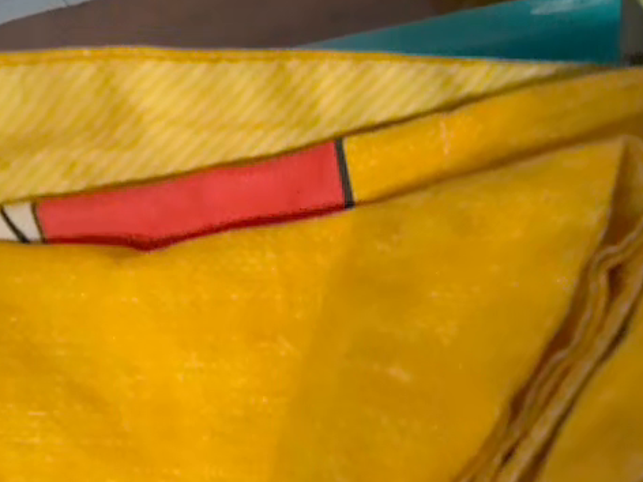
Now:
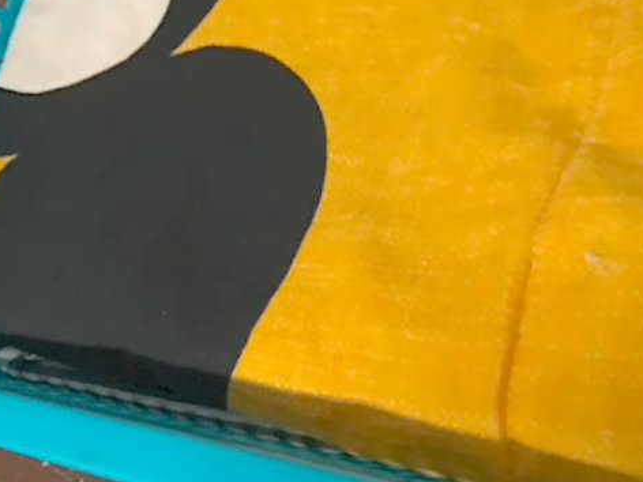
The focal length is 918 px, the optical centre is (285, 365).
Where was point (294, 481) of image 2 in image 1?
out of view
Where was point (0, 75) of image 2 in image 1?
out of view
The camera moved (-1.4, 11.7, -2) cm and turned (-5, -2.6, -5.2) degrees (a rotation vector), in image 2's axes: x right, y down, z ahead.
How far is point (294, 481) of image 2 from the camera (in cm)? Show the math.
Match in image 1: out of view, so can't triangulate
Estimated depth: about 19.0 cm
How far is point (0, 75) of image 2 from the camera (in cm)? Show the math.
Match in image 1: out of view, so can't triangulate
Estimated depth: about 33.4 cm
